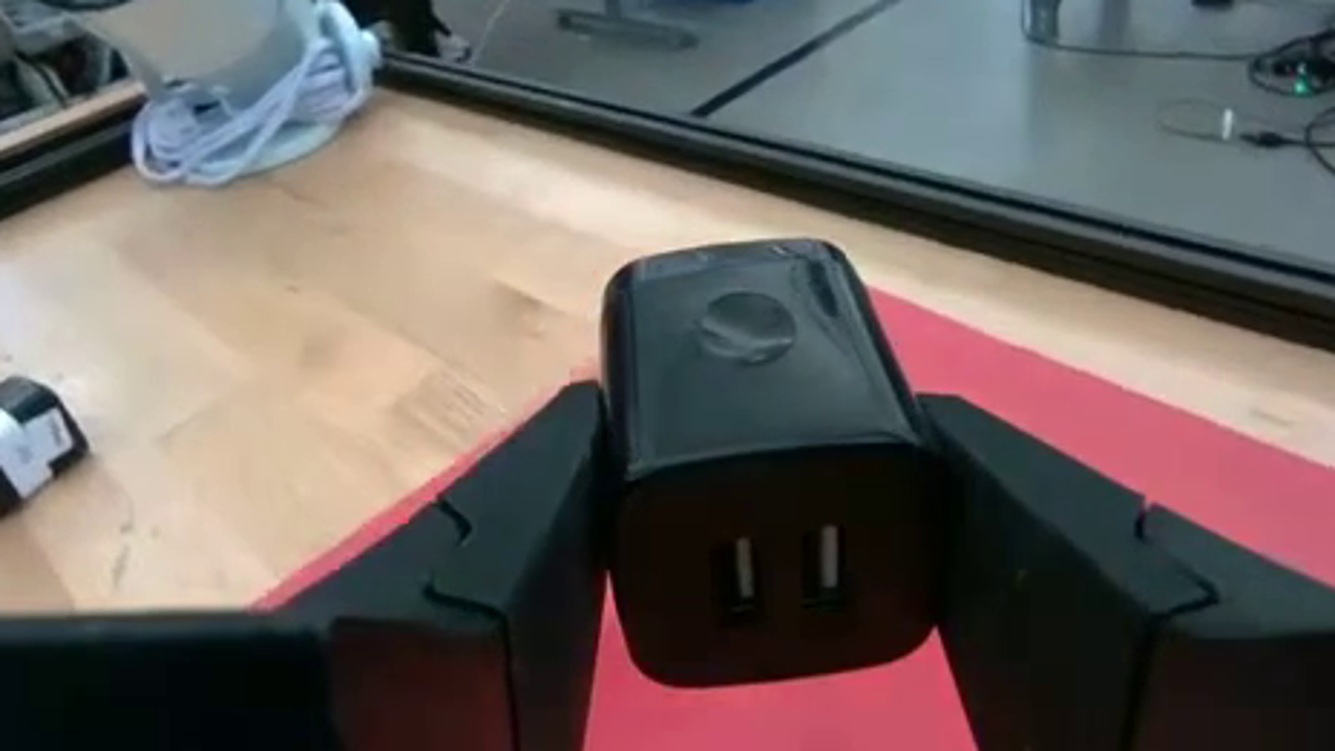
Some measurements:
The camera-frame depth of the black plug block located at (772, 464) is three inches.
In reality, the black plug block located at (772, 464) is one inch wide.
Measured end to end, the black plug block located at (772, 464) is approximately two inches.
